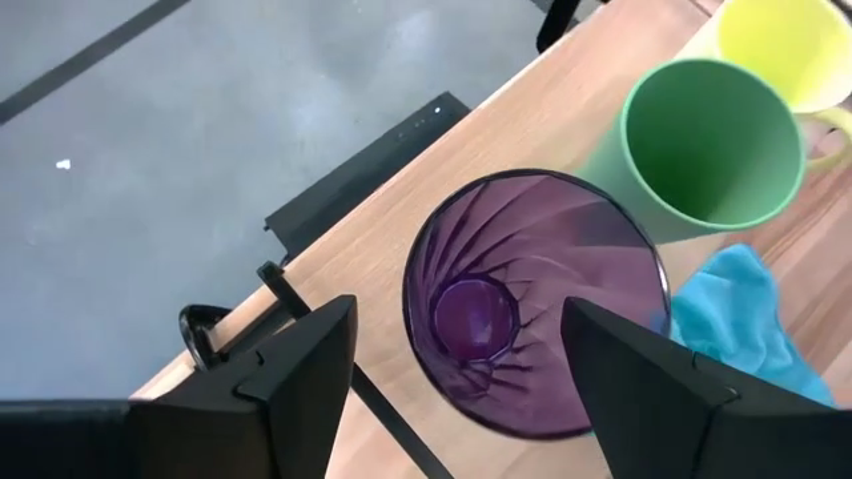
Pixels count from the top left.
Input: what's the forward distance to the purple tumbler @ (527,241) from the fingertips along the gripper's pointing direction
Measure in cm. Tell me briefly.
Output: The purple tumbler @ (527,241) is 10.0 cm ahead.
Input: what's the forward distance to the mug @ (696,161) from the fingertips along the gripper's pointing direction
Measure in cm. Tell me briefly.
Output: The mug @ (696,161) is 14.9 cm ahead.
Input: what's the forward distance to the light blue cloth @ (726,325) from the fingertips along the gripper's pointing direction
Measure in cm. Tell me briefly.
Output: The light blue cloth @ (726,325) is 27.2 cm ahead.
Input: Whether the purple tumbler @ (527,241) is to the gripper's right. Write 1 for yes and 0 for no.
Output: 1
Input: The mug @ (696,161) sideways from the fingers: how far, in cm? Tell me briefly.
Output: Looks like 14.2 cm to the right.
Input: As viewed from the wrist camera, by how much is the light blue cloth @ (726,325) above or below the gripper's line, in cm? Tell me briefly.
Output: Move 16.4 cm down.
Input: sideways offset the light blue cloth @ (726,325) vs gripper
Measure in cm. Tell me briefly.
Output: 28.2 cm to the right.
Input: Give the up/down error between the gripper's forward axis and the mug @ (696,161), measured in the wrist camera view. Measure in cm. Tell me briefly.
Output: Offset is 1.6 cm up.
